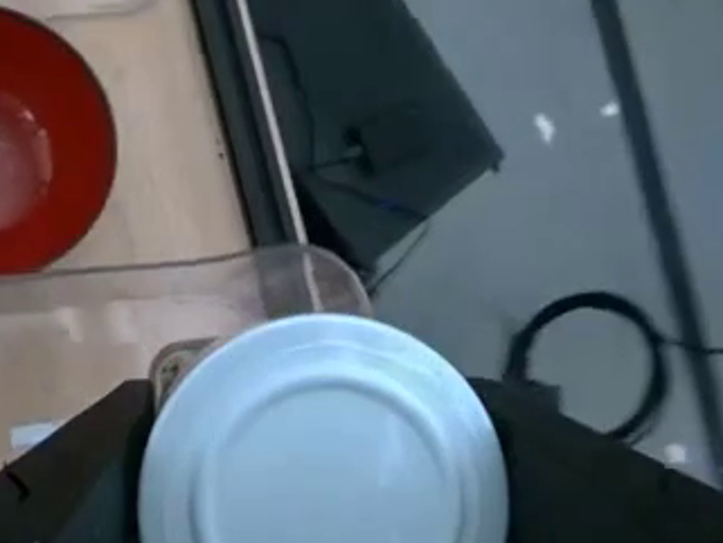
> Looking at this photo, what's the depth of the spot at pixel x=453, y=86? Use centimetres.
That's 84.5 cm.
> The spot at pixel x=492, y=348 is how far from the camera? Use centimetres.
The depth is 135.6 cm.
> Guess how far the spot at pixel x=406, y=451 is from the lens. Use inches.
Approximately 3.4 in.
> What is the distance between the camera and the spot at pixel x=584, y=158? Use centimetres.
The depth is 149.3 cm.
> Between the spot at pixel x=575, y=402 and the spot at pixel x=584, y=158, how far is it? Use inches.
approx 18.4 in
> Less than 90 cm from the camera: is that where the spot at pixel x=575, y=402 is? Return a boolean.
false
